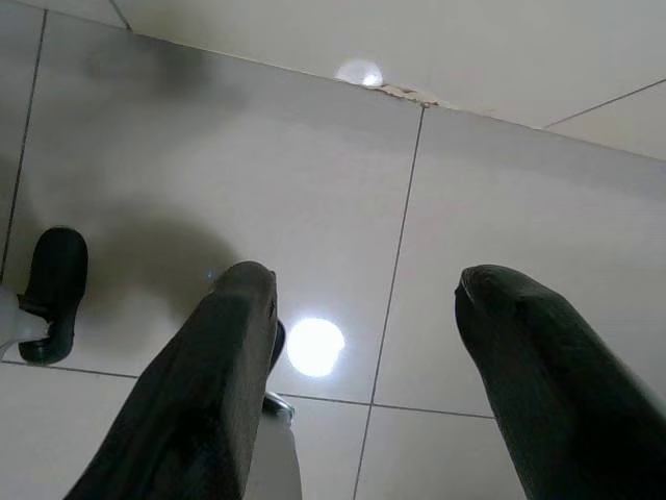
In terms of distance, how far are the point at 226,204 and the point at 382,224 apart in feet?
0.843

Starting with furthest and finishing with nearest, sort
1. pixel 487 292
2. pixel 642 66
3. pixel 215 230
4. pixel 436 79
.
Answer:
pixel 215 230
pixel 436 79
pixel 642 66
pixel 487 292

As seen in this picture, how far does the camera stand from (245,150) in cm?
66.5

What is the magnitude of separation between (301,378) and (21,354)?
411mm

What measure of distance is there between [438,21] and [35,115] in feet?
1.885

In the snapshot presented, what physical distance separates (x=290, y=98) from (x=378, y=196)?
8.30 inches

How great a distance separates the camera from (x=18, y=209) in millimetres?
619

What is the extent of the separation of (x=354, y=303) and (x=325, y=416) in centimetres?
19.6

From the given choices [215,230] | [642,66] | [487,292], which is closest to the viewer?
[487,292]

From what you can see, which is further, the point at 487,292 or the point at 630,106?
the point at 630,106

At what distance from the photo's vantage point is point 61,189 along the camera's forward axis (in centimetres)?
62.4

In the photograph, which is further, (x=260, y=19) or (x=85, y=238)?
(x=85, y=238)

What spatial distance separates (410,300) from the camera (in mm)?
721

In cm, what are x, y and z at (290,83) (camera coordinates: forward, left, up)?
(66.1, 6.5, 25.5)

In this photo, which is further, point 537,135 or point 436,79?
point 537,135

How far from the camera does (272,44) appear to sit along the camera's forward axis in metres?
0.538

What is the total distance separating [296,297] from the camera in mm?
691

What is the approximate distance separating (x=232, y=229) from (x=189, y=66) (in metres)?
0.255

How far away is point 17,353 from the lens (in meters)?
0.633

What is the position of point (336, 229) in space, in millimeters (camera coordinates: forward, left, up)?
(697, -7, 27)

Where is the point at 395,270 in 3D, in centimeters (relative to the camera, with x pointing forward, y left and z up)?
(71.5, -10.8, -4.1)

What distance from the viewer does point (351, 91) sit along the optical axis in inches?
26.97

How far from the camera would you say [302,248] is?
2.261ft
